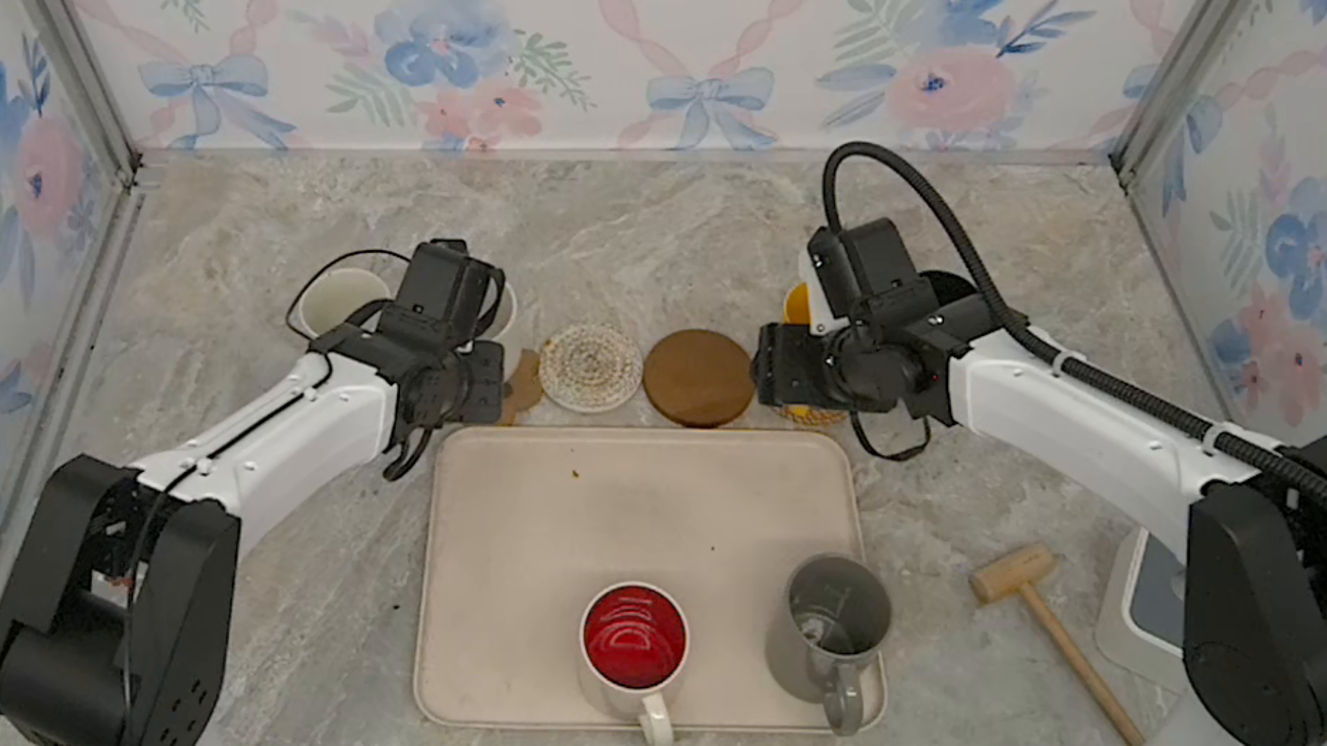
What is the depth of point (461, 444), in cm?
98.4
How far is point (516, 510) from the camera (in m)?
0.962
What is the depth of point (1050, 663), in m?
0.870
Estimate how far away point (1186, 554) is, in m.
0.493
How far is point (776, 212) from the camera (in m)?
1.177
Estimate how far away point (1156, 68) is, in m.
1.165
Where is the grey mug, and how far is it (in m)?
(828, 615), 0.874 m
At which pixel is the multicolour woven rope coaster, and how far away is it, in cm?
(587, 370), 103.7 cm
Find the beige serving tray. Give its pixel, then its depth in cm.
(722, 519), 95.9 cm
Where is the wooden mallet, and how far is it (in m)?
(1019, 570), 0.901 m
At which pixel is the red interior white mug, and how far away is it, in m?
(635, 635), 0.863 m
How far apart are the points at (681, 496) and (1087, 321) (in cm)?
47.5
